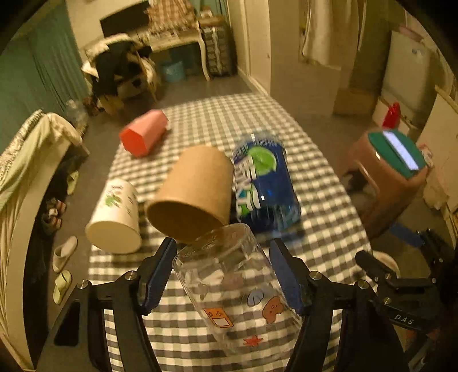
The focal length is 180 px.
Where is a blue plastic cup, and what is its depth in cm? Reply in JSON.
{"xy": [266, 183], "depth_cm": 16.0}
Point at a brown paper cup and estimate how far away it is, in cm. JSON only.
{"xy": [195, 192], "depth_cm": 14.6}
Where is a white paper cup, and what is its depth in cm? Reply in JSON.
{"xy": [114, 217], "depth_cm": 16.1}
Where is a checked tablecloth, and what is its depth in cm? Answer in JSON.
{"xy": [314, 200], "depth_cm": 21.2}
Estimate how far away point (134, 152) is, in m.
0.301
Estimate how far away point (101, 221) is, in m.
0.153
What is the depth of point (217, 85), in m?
1.713
